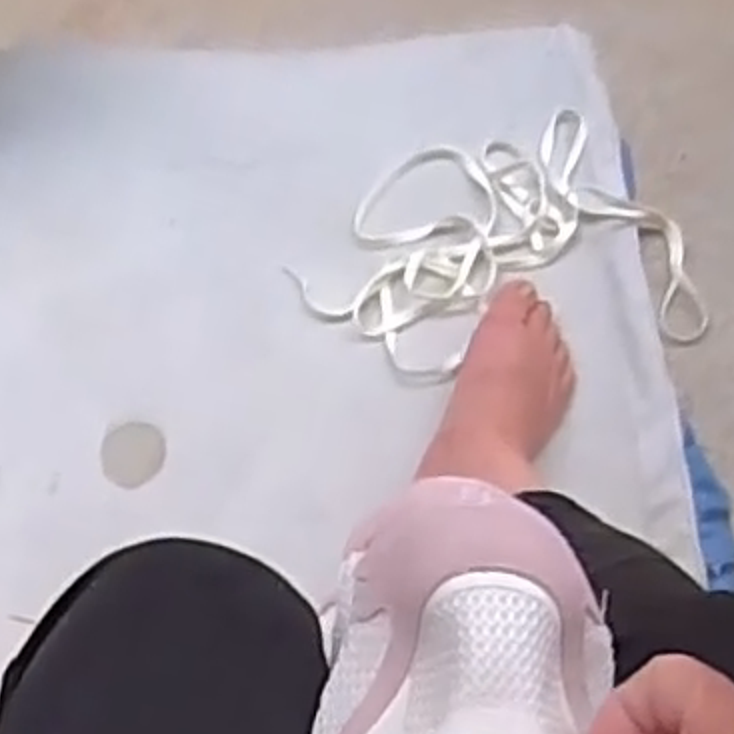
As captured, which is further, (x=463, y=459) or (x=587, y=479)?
(x=587, y=479)

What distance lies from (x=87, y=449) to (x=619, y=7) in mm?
548

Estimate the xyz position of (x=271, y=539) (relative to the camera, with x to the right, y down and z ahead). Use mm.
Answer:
(-65, 117, 824)

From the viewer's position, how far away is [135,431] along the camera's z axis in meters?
0.87

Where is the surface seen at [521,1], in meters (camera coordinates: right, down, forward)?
(0.125, -0.294, 1.022)

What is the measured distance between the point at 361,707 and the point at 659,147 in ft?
2.20

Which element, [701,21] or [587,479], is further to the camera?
[701,21]

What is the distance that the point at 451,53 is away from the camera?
3.211ft

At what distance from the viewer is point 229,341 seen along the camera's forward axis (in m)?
0.89

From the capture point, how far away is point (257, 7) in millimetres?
1032

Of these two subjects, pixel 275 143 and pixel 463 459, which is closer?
pixel 463 459

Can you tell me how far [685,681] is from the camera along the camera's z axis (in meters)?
0.33

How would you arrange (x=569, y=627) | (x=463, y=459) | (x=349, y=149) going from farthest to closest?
(x=349, y=149) → (x=463, y=459) → (x=569, y=627)

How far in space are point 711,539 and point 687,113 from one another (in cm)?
34.5

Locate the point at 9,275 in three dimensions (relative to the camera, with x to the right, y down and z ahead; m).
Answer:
(-0.262, -0.066, 0.911)

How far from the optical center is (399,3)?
1.03 meters

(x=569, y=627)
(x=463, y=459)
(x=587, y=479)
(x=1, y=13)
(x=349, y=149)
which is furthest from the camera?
(x=1, y=13)

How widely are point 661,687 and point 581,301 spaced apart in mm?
569

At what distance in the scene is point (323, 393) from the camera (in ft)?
2.85

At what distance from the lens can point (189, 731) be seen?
369mm

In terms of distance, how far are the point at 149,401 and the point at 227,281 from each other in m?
0.11

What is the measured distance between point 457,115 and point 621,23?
0.546 feet

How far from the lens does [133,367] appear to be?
88.3 centimetres
